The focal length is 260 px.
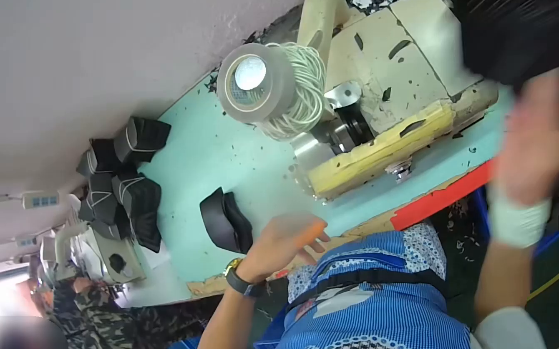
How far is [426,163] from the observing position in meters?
0.445

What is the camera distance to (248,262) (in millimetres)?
340

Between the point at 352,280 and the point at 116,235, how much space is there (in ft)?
2.504

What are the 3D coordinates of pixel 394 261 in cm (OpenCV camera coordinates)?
(17.9, 14.2, 36.1)

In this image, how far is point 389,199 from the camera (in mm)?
481

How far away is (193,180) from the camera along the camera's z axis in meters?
0.674

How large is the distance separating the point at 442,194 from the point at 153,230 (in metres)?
0.762

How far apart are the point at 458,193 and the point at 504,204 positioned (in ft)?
0.980

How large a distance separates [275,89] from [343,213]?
1.339ft

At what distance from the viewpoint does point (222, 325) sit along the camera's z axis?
33.0cm

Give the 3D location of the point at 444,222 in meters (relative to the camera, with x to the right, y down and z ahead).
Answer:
(0.830, 0.264, 1.091)

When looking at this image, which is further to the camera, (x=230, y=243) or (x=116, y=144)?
(x=116, y=144)

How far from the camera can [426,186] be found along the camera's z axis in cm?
44.8

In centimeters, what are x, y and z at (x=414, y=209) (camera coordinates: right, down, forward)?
(26.7, 7.5, 46.0)

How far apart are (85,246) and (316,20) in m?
1.094

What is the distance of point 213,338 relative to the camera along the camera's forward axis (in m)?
0.334

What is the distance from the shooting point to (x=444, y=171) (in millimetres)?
430

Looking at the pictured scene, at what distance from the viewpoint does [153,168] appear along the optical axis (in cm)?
74.3

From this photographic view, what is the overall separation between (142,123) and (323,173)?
502 millimetres
